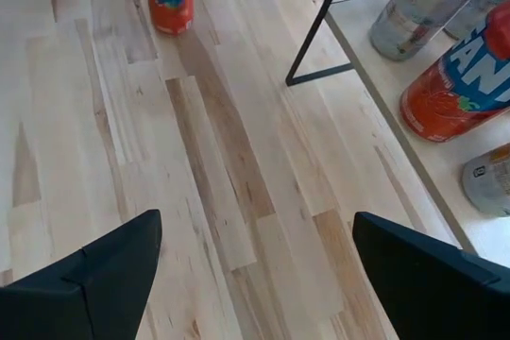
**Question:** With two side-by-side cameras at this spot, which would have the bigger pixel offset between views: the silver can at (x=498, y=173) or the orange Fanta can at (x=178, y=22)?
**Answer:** the silver can

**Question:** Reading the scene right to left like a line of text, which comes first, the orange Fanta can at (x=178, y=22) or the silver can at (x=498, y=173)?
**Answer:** the silver can

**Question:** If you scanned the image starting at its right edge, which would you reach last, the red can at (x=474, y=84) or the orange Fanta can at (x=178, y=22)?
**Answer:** the orange Fanta can

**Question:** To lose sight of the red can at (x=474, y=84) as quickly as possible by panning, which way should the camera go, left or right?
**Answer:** left

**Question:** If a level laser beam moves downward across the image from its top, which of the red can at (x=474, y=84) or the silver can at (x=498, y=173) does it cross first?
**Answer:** the red can

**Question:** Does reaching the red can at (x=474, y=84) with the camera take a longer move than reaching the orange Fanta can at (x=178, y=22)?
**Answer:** no

